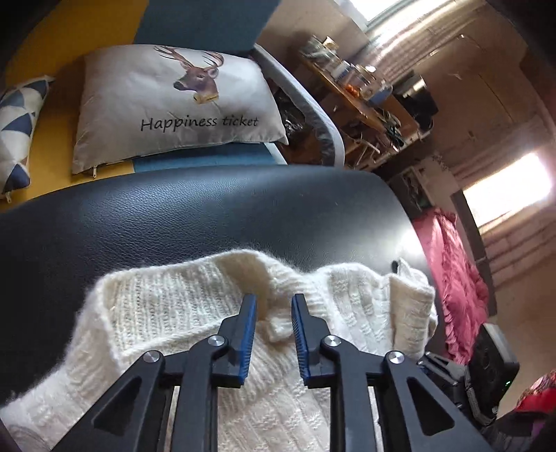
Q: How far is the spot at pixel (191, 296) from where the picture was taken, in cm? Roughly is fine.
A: 12 cm
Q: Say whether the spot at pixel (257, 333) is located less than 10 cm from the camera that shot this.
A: No
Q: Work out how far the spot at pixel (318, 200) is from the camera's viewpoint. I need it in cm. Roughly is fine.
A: 26 cm
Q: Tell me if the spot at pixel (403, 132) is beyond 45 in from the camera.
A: Yes
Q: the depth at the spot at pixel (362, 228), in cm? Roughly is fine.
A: 30 cm
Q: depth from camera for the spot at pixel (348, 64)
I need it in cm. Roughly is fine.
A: 71 cm
